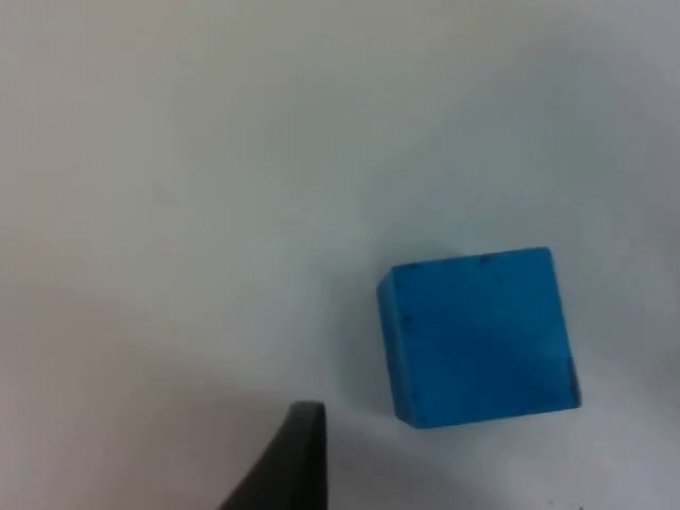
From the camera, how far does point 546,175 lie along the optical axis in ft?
0.818

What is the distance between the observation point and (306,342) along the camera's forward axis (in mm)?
235

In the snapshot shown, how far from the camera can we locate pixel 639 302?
24.0cm

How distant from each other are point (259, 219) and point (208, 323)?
0.140 feet

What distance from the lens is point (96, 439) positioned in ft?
0.745

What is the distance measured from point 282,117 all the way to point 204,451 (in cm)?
12.6

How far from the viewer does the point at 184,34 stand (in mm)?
258

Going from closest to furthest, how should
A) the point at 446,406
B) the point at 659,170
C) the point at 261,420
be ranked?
the point at 446,406 < the point at 261,420 < the point at 659,170

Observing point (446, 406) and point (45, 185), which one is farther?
point (45, 185)

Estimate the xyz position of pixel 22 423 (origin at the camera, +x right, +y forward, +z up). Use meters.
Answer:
(-0.111, 0.228, -0.054)

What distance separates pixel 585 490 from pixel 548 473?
1.4cm

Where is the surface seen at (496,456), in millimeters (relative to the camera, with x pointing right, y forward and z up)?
(53, 228, -66)

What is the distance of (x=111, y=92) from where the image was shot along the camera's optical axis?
0.253 meters

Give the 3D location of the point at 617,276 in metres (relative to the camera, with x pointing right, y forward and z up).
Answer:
(0.101, 0.242, -0.004)

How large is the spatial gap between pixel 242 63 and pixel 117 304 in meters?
0.104

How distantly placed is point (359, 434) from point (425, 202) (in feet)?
0.290

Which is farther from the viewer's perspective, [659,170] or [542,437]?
[659,170]

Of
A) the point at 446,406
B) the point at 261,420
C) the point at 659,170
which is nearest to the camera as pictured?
the point at 446,406

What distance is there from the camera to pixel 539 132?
9.96 inches

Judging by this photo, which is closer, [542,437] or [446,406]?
[446,406]

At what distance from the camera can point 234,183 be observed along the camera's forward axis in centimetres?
24.6

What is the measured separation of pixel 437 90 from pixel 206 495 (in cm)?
17.2

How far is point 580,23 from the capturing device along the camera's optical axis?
26.3 centimetres
